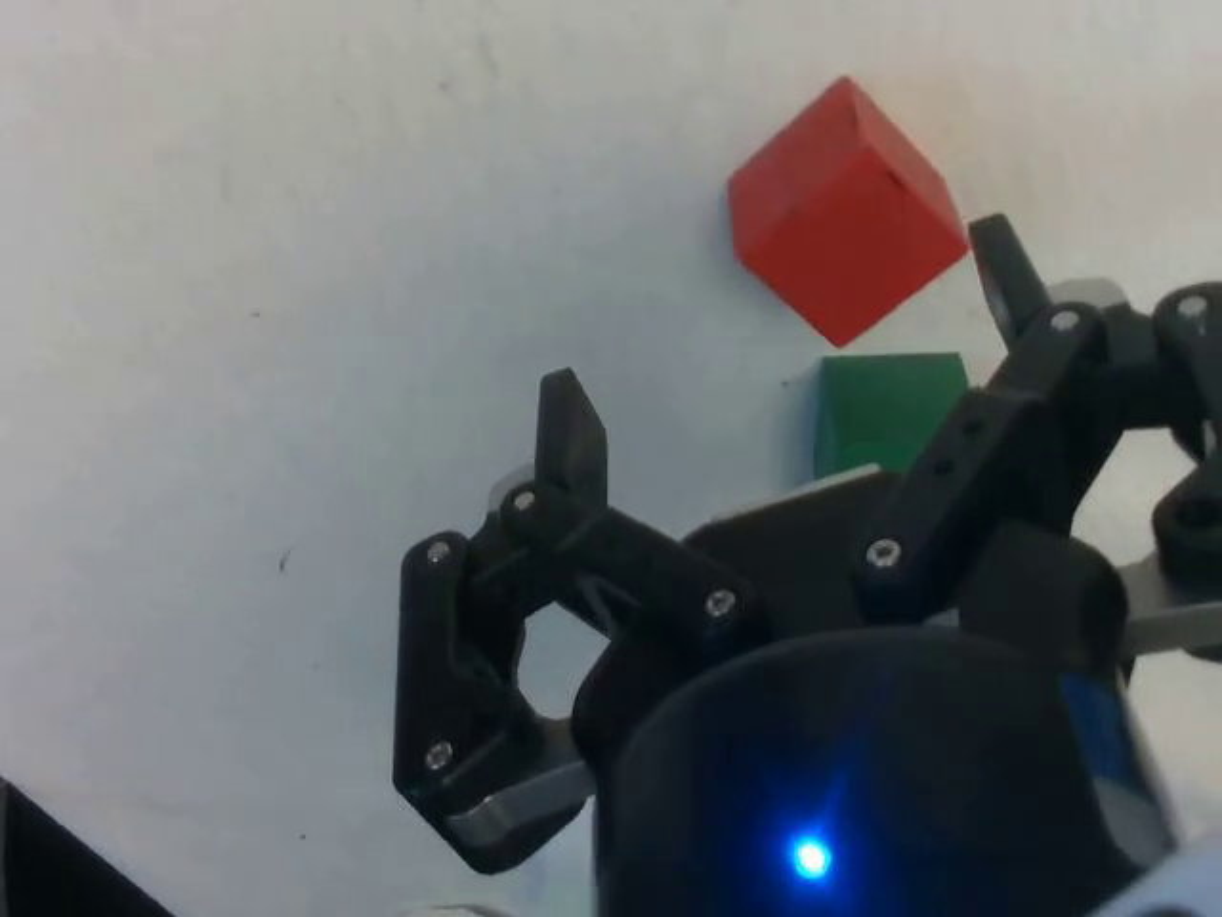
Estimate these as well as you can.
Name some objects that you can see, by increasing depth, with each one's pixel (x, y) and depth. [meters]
red block: [841, 214]; 0.327 m
green block: [883, 411]; 0.396 m

